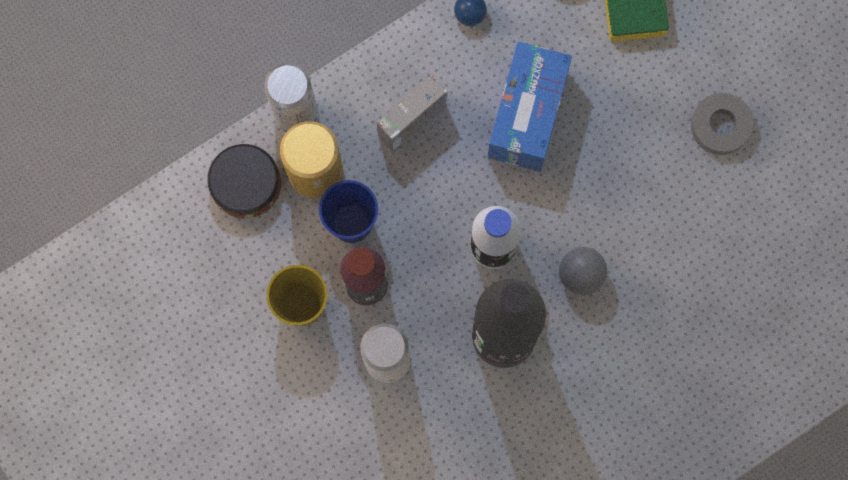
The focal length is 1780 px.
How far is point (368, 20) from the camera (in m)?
3.097
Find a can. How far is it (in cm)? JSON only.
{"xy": [385, 353], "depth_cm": 196.0}
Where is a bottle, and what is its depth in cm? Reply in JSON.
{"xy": [364, 275], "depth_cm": 195.6}
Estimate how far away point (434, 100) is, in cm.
208.0
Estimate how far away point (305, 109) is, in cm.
204.8
